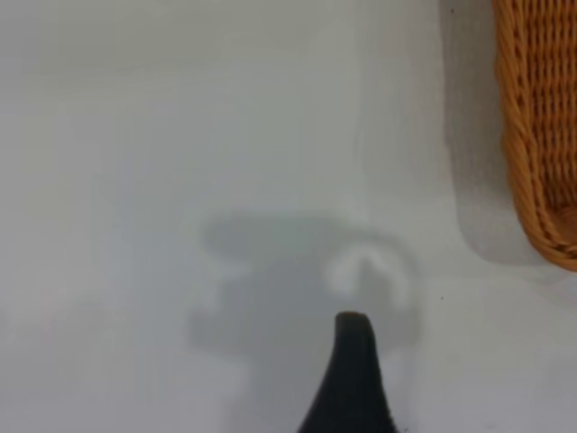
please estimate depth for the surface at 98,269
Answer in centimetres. 40.2
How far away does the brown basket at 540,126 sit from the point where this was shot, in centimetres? 38.5
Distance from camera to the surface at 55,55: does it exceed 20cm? yes
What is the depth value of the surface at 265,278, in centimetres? 40.0
